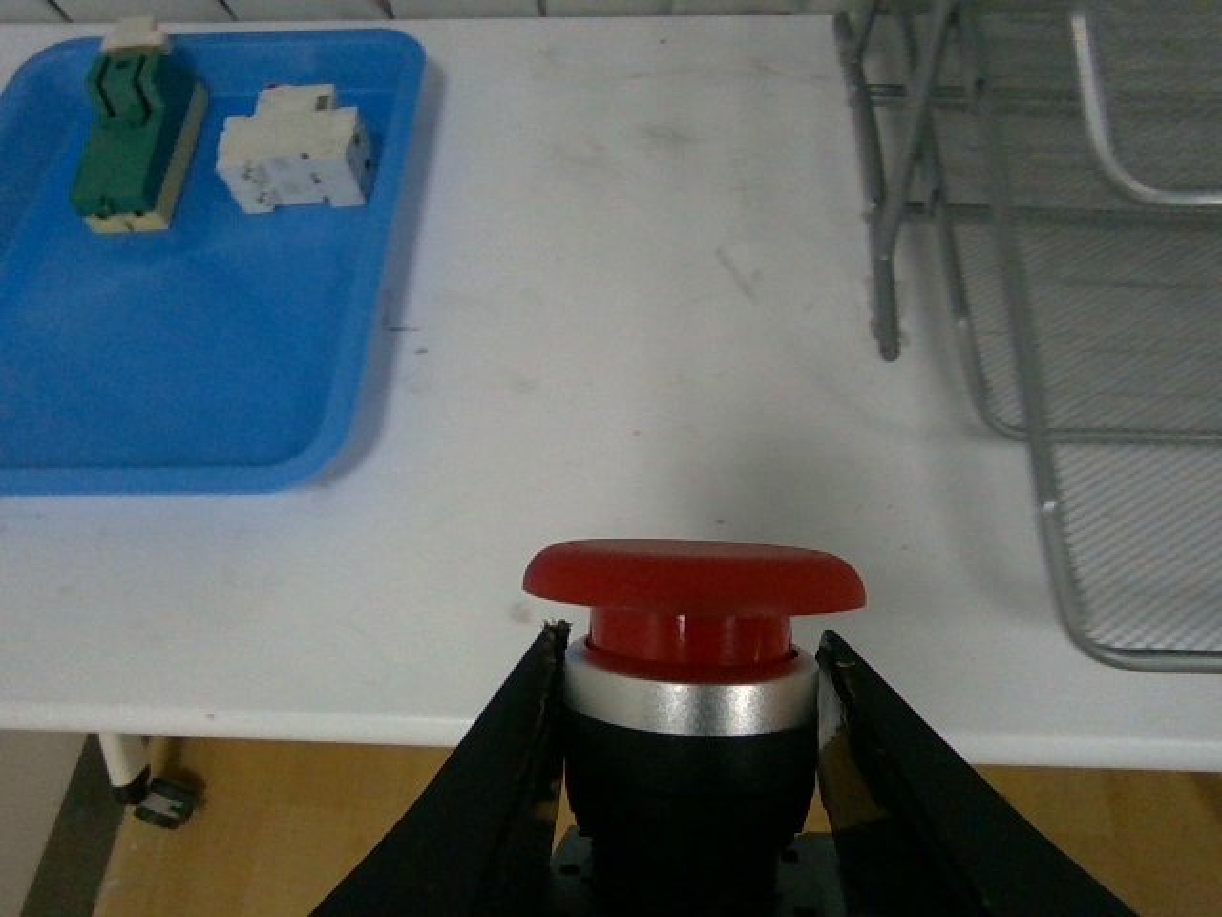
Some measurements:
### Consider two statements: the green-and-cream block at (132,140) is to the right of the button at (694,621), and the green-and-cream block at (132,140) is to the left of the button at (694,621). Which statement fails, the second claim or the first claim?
the first claim

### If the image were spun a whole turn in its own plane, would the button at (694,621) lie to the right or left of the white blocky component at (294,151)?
right

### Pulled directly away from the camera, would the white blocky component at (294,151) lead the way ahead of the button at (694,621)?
yes

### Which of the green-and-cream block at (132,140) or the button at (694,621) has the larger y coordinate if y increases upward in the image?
the green-and-cream block

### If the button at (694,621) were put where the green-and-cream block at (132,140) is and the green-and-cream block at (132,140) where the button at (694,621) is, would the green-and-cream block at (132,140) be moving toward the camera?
yes

